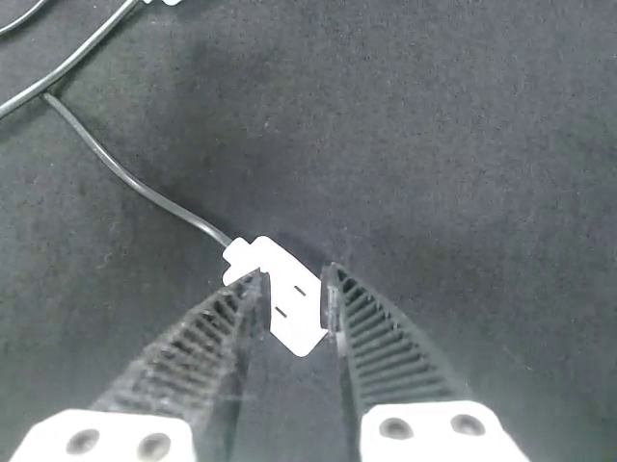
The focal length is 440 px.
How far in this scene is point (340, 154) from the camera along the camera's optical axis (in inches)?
8.31

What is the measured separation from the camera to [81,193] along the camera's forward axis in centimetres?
20.9

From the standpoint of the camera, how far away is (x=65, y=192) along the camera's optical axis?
0.210 metres

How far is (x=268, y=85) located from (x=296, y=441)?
0.166 m

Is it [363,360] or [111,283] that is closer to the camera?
[363,360]

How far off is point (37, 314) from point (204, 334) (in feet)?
0.470

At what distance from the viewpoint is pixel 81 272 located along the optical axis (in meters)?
0.204

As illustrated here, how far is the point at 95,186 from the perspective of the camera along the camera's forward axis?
21.0 cm

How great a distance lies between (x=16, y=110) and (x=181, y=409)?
20.3 centimetres

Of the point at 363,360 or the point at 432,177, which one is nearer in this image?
the point at 363,360

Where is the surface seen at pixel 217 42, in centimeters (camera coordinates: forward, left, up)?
(22.1, 4.3, 9.2)

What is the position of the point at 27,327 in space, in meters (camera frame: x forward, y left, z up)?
(0.200, 0.126, -0.047)

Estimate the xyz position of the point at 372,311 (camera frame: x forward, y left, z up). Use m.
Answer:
(0.113, -0.018, -0.022)

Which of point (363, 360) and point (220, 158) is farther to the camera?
point (220, 158)

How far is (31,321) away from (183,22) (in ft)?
0.530

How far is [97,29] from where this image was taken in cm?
22.3

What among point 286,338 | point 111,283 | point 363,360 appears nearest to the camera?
point 363,360

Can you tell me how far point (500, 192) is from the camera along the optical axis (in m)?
0.207

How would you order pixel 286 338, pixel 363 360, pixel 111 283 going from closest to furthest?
1. pixel 363 360
2. pixel 286 338
3. pixel 111 283

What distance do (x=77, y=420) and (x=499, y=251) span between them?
0.603ft

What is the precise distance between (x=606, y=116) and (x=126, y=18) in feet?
0.796

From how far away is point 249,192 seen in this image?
8.21 inches

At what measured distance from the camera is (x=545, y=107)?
0.213m
